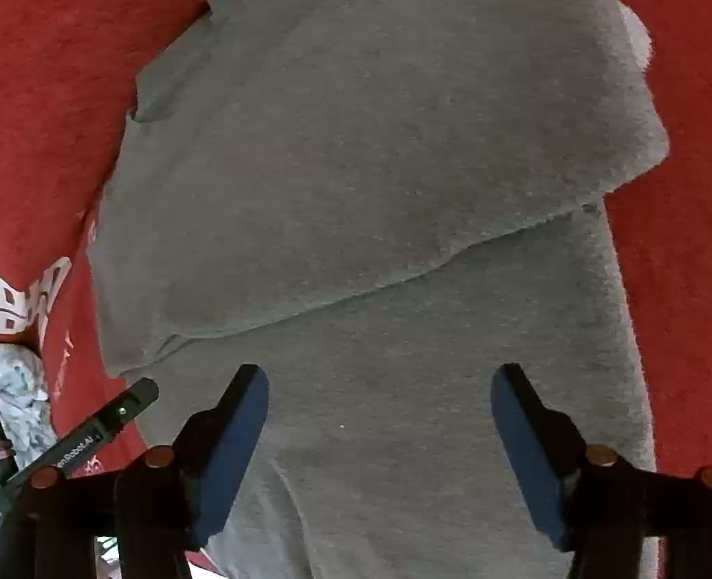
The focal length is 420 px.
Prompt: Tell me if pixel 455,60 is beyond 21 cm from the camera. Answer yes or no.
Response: No

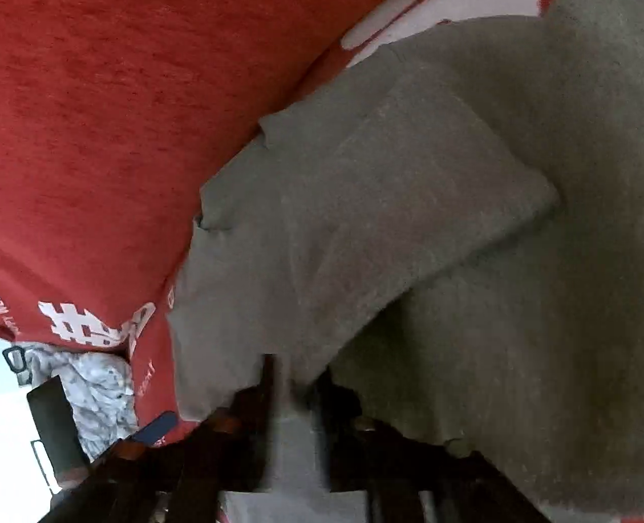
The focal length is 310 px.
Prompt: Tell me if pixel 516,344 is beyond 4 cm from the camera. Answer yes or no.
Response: Yes

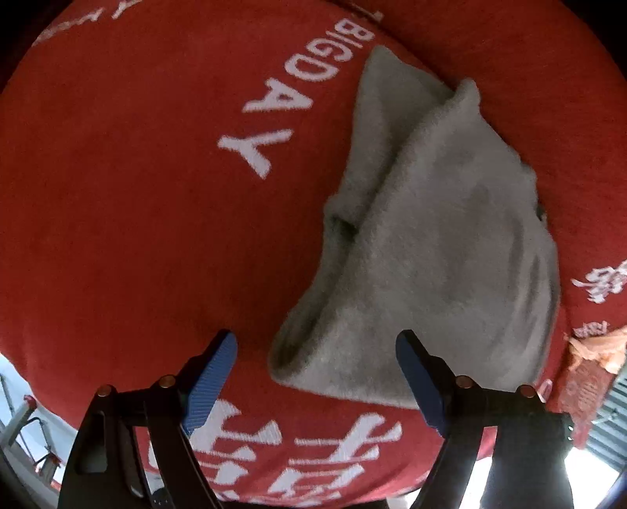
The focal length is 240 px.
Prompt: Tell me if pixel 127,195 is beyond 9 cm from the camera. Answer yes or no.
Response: Yes

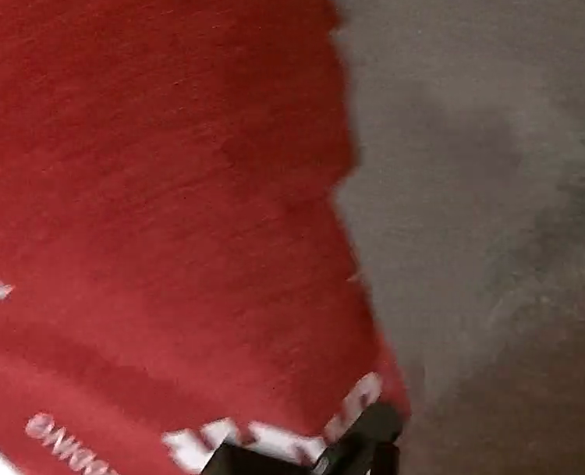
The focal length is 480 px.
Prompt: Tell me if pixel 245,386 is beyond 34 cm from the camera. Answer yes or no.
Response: Yes

